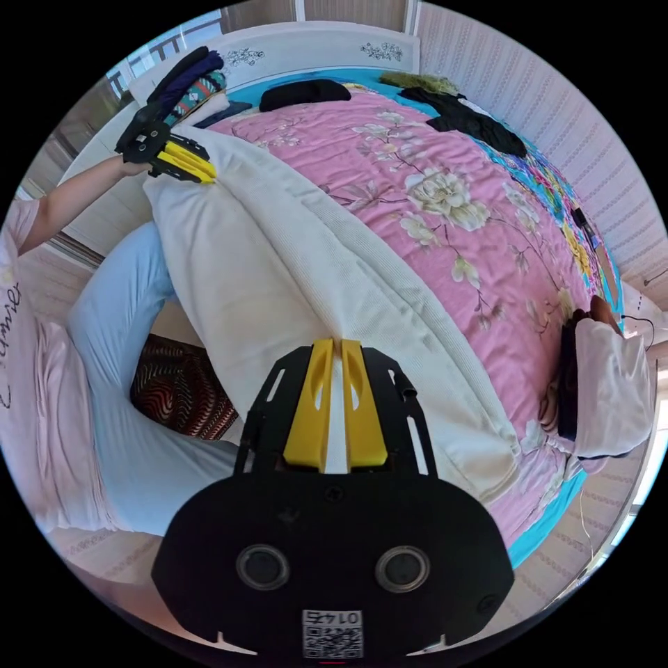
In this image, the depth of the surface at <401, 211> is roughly 10.8 inches.
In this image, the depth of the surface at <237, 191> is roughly 10.4 inches.
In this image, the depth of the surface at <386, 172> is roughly 11.9 inches.
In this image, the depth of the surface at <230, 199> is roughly 10.5 inches.
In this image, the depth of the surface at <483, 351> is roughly 9.3 inches.
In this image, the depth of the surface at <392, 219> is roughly 10.6 inches.
